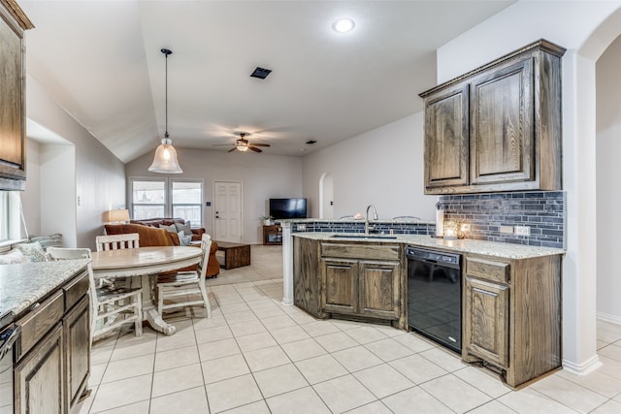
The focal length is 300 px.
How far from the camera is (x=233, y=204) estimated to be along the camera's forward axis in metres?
9.27

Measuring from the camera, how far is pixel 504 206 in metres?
2.63

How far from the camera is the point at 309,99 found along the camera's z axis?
468 centimetres

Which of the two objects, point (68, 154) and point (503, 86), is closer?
point (503, 86)

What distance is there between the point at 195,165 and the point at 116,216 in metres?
3.13

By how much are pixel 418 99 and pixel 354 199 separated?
3.03 meters

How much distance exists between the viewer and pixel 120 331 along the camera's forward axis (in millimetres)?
3016

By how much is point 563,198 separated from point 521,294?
815 millimetres

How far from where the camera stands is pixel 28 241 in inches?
127

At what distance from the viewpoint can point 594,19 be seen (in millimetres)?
2068

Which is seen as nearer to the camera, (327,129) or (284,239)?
(284,239)

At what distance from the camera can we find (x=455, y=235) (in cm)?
293

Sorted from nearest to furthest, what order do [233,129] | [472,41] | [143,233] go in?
1. [472,41]
2. [143,233]
3. [233,129]

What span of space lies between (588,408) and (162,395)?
2.61 meters

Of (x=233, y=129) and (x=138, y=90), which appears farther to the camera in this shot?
(x=233, y=129)

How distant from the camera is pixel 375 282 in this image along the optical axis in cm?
298

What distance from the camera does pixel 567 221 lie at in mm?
2201

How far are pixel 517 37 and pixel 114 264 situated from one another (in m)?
3.86

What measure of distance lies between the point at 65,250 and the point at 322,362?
2.16 meters

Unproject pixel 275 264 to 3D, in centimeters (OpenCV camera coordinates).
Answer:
(-73, 119, 629)

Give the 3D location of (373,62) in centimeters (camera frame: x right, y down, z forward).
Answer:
(72, -166, 347)

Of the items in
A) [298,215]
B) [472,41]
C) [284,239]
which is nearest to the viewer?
[472,41]

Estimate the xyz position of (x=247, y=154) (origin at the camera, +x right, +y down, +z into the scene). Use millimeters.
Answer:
(-1926, -1612, 9328)
